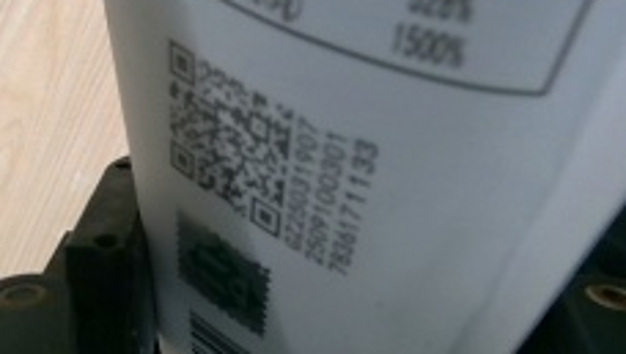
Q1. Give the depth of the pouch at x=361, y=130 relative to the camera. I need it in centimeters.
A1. I'd estimate 5.6 centimeters.

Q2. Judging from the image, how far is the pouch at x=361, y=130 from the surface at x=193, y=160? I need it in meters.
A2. That's roughly 0.021 meters.

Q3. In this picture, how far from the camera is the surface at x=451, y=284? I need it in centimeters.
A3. It's about 6.6 centimeters away.

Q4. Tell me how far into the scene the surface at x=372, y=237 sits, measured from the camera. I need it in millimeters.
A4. 64 millimeters, roughly.

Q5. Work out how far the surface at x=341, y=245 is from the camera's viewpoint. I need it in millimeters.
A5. The surface at x=341, y=245 sits about 66 millimeters away.

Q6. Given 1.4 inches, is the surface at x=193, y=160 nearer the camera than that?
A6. Nope

